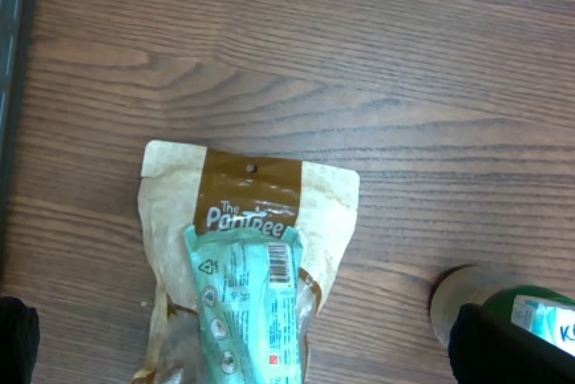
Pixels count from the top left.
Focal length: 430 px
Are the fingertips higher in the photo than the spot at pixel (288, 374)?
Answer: yes
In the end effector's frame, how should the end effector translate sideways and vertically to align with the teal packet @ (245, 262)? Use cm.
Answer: right 0.4 / down 9.5
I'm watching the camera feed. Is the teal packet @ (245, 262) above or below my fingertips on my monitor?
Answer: above
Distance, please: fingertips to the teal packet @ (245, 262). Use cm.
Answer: 17.1
